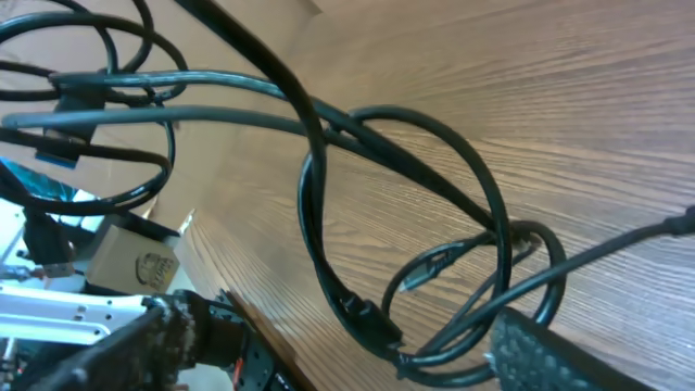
The distance from the camera to the spot at pixel (485, 65) is 0.479m.
The distance between the camera and the spot at pixel (212, 294) comes out to 0.704m.
Depth-wise, the spot at pixel (640, 80) exceeds the spot at pixel (598, 354) by 0.071m.
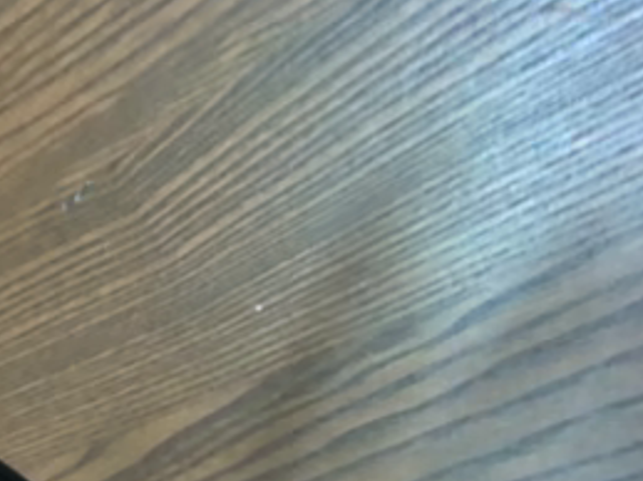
The distance from the camera to the spot at pixel (247, 95) is 0.261m.
The distance between the camera and the spot at pixel (199, 189) comes out to 0.270m.
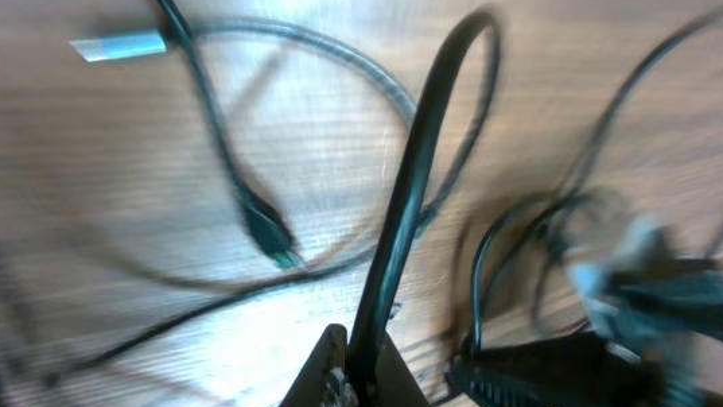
The distance from the camera to the spot at pixel (74, 239) is 0.171m.
The distance between the camera and the spot at pixel (607, 386) comes out to 0.185m.
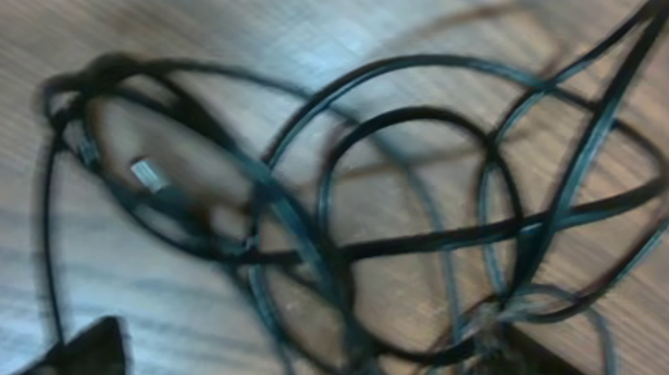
The distance from the camera to the spot at pixel (272, 187) is 0.202m.
The distance between the camera and the spot at pixel (329, 314) comes out to 0.220m.
